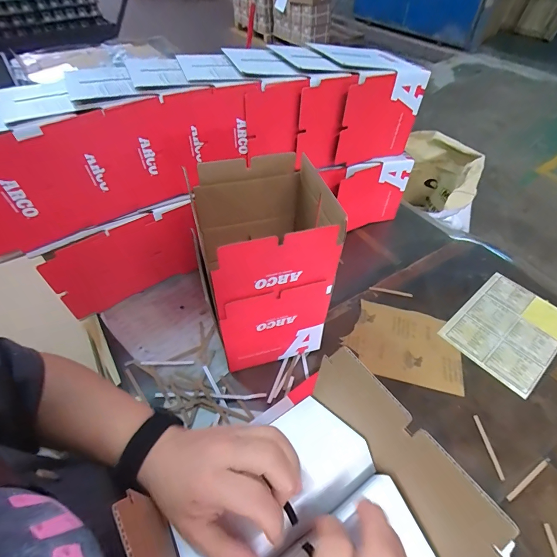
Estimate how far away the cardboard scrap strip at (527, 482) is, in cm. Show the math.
Opposite edges: (549, 459), (507, 501)
Real span: about 9.2 cm
Span in pixels = sqrt((549 - 507)^2 + (501 - 459)^2) = 59 px
Focal length: about 330 px
Depth = focal length * real span / span in pixels = 330 * 9.2 / 59 = 51.5 cm
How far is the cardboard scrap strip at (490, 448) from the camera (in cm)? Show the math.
Opposite edges: (474, 414), (503, 482)
Real span: about 11.9 cm
Span in pixels = sqrt((503 - 474)^2 + (482 - 414)^2) = 74 px
Depth = focal length * real span / span in pixels = 330 * 11.9 / 74 = 53.1 cm
